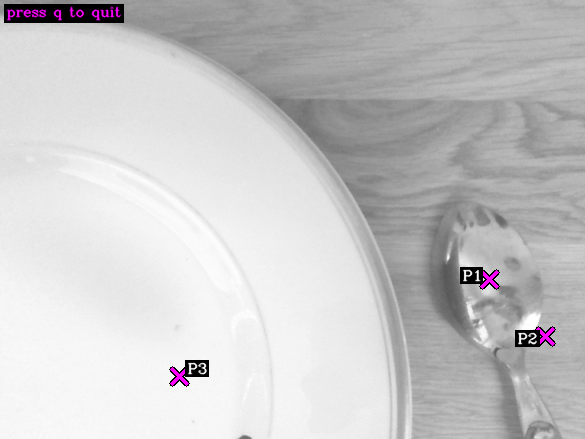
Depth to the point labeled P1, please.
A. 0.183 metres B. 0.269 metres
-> A
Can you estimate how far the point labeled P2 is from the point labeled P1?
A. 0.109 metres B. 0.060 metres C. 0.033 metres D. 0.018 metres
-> C
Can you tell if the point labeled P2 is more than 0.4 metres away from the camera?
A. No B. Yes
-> A
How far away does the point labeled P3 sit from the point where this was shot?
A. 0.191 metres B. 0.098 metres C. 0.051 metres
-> A
